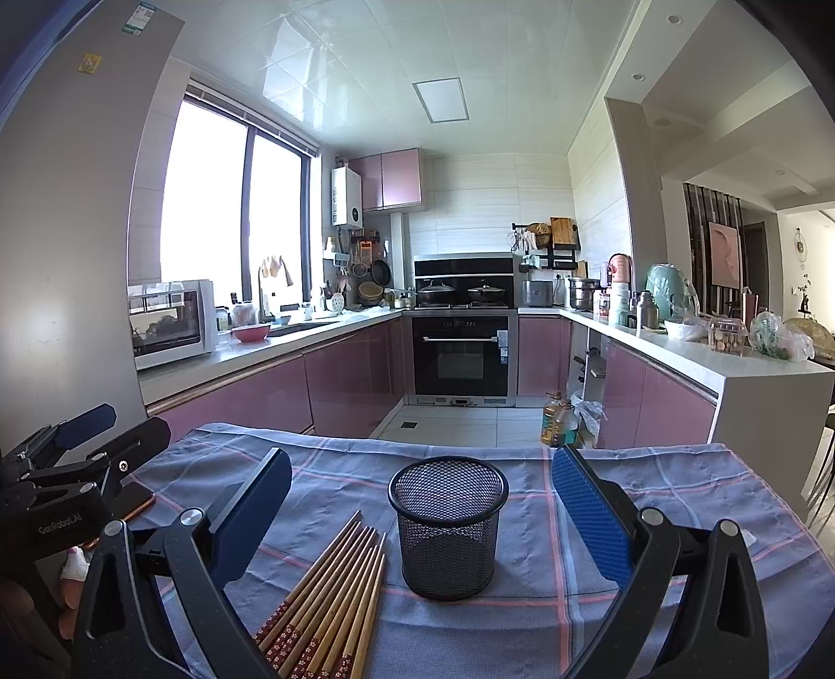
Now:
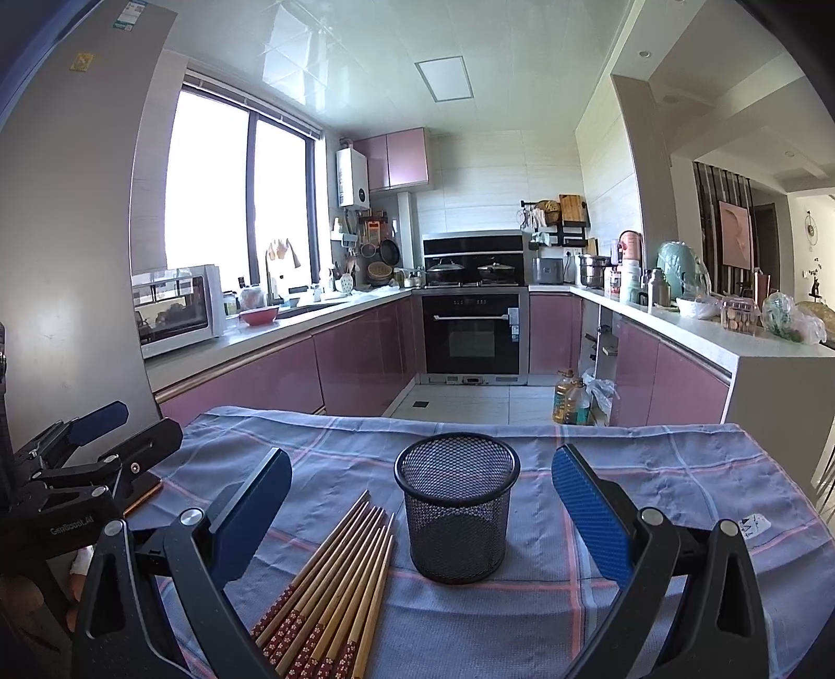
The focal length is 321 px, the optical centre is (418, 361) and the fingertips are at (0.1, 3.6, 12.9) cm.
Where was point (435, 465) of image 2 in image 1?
[427, 487]
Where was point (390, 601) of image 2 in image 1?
[383, 617]
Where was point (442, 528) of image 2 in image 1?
[433, 548]
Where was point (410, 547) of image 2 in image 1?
[402, 566]
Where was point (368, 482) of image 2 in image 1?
[360, 502]
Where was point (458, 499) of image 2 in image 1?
[449, 520]
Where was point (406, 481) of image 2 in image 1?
[399, 502]
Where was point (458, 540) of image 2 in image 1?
[448, 559]
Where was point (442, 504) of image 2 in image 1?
[434, 524]
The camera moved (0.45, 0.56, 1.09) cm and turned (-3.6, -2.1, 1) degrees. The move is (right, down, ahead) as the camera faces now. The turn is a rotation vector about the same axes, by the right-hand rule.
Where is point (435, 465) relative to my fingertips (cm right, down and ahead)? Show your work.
Match in image 1: (427, 487)
Lens distortion: small
Without the rotation = (427, 487) rotated by (3.6, 2.1, -1) degrees = (440, 464)
Parallax in x = 440 - 435 = 5 px, too small to triangulate
Depth by eye ≈ 24.4 cm
Right of the camera ≈ 1.3 cm
Down from the camera ≈ 8.2 cm
Offset = (right, down, depth) - fingertips = (1.3, 8.2, 24.4) - (0.1, 3.6, 12.9) = (1.2, 4.6, 11.5) cm
Between the fingers? no
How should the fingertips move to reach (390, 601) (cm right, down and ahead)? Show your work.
Match in image 1: (383, 617)
Lens distortion: too large to triangulate
Depth by eye ≈ 20.0 cm
Right of the camera ≈ -2.2 cm
Down from the camera ≈ 18.9 cm
Offset = (right, down, depth) - fingertips = (-2.2, 18.9, 20.0) - (0.1, 3.6, 12.9) = (-2.3, 15.3, 7.1) cm
Between the fingers? no
